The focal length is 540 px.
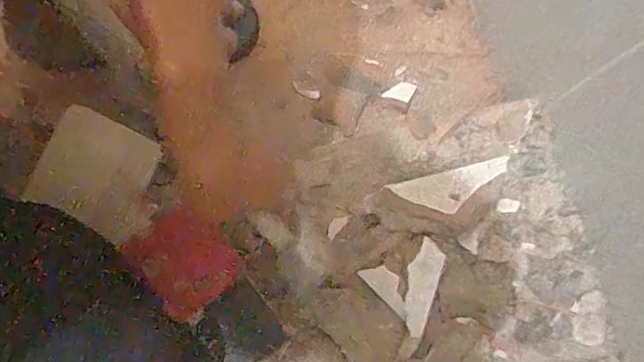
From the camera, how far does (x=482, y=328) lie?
52.1cm

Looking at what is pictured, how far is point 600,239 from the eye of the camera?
536mm

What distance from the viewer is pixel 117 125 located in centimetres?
50.6

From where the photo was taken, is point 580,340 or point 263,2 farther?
point 263,2

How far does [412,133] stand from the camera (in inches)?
22.09

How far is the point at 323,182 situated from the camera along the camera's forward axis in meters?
0.537

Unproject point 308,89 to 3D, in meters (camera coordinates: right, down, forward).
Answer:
(-0.016, -0.108, 0.639)

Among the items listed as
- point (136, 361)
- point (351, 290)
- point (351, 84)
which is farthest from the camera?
point (351, 84)

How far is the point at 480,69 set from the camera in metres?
0.656

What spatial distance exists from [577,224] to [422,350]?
0.198 m

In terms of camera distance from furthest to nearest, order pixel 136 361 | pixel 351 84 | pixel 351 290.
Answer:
pixel 351 84, pixel 351 290, pixel 136 361

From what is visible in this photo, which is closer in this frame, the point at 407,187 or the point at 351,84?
the point at 407,187

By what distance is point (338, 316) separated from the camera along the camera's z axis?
0.504m

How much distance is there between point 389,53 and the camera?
65.0 centimetres

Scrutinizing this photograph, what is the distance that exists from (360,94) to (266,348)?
31.0 centimetres

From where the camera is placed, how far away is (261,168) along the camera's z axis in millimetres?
532

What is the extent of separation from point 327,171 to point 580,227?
0.839 ft

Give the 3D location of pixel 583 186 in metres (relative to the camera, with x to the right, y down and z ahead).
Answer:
(0.258, 0.006, 0.547)

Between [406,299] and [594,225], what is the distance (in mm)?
199

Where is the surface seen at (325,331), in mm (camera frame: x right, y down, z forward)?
(3, 143, 501)

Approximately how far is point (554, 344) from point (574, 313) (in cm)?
3.5

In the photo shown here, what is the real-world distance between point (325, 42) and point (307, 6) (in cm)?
5.5

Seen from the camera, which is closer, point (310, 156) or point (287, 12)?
point (310, 156)
